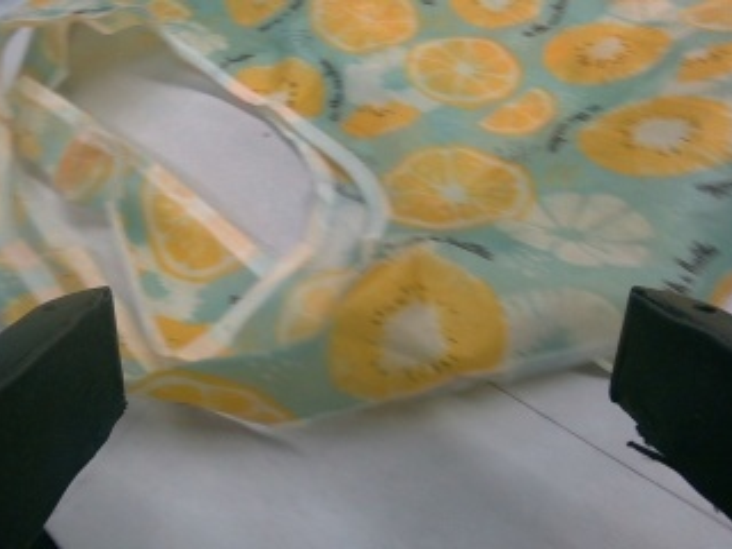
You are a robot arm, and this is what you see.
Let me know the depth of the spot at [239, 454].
That's 0.141 metres.

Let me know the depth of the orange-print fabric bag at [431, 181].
That's 0.189 metres.

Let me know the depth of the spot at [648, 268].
That's 0.143 metres.

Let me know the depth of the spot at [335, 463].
That's 0.140 metres.

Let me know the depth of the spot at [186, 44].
That's 0.241 metres.

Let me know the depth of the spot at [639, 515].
That's 0.132 metres.

